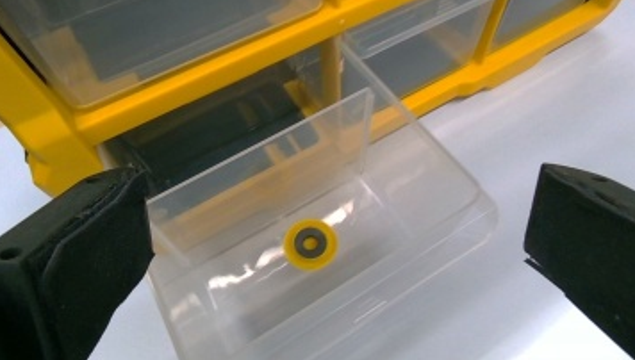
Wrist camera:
**So how far away from us is the yellow organizer at 227,56 in this picture?
Options: 2.6 inches | 4.0 inches | 6.3 inches**
6.3 inches

**How far from the camera would you say the yellow washer at 313,241 is?
Options: 4.0 inches | 8.8 inches | 1.8 inches**
8.8 inches

**Distance of the spot at 502,339 from the lens?
Options: 4.9 inches | 8.2 inches**
8.2 inches

**Which is farther away in this picture, the spot at 189,41 or the spot at 134,216?
Options: the spot at 189,41 | the spot at 134,216**
the spot at 189,41

**how far away is the spot at 47,220 from the camera in this shot
Options: 4.2 inches | 2.6 inches | 1.6 inches**
2.6 inches

**Work out how far the spot at 115,198 is from the camera's viewpoint.
Options: 3.1 inches | 1.0 inches | 1.8 inches | 0.6 inches**
3.1 inches

**If I drew a straight line from the yellow organizer at 227,56 to the yellow washer at 313,241, how long would it be?
Options: 9.7 inches | 4.4 inches | 21.2 inches | 46.2 inches**
4.4 inches

